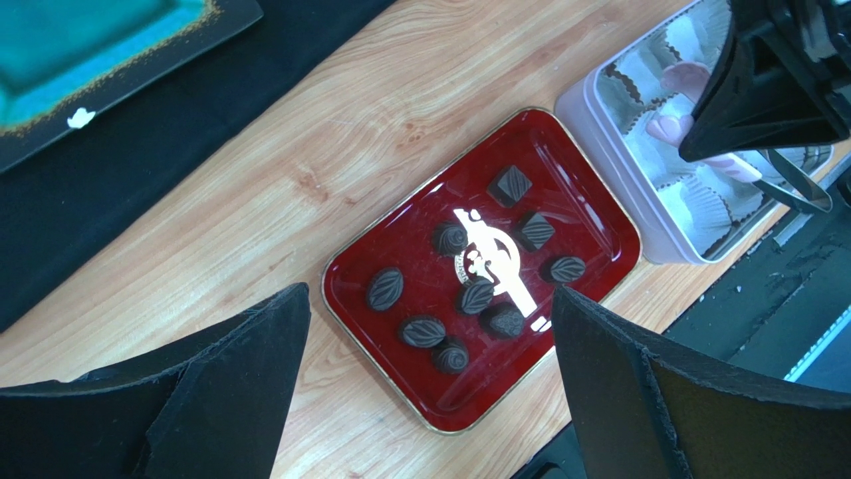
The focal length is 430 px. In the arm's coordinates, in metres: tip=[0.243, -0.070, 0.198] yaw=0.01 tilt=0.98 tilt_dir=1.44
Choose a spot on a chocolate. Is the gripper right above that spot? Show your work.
Chocolate: at (385, 285)
Spot straight below the gripper: (382, 289)
Error right in the picture ≈ 0.002 m
Error up in the picture ≈ 0.003 m
Picture right, in the arm's axes = (cos(yaw), sin(yaw)) = (cos(0.01), sin(0.01)) = (1.000, 0.010)
Picture up, in the arm's axes = (-sin(yaw), cos(yaw)) = (-0.010, 1.000)
Move = error right · picture right + error up · picture up = 0.002 · (1.000, 0.010) + 0.003 · (-0.010, 1.000) = (0.002, 0.003) m
Target = tip + move = (0.243, -0.070) + (0.002, 0.003) = (0.245, -0.067) m
Length of the move = √(0.002² + 0.003²) = 0.004 m
Lined up (within 0.02 m)? 0.004 < 0.02, so yes
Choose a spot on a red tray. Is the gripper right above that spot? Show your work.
Red tray: at (530, 144)
Spot straight below the gripper: (382, 289)
Error right in the picture ≈ 0.124 m
Error up in the picture ≈ 0.124 m
Picture right, in the arm's axes = (cos(yaw), sin(yaw)) = (cos(0.01), sin(0.01)) = (1.000, 0.010)
Picture up, in the arm's axes = (-sin(yaw), cos(yaw)) = (-0.010, 1.000)
Move = error right · picture right + error up · picture up = 0.124 · (1.000, 0.010) + 0.124 · (-0.010, 1.000) = (0.123, 0.125) m
Target = tip + move = (0.243, -0.070) + (0.123, 0.125) = (0.366, 0.055) m
Length of the move = √(0.123² + 0.125²) = 0.175 m
Lined up (within 0.02 m)? 0.175 ≥ 0.02, so no
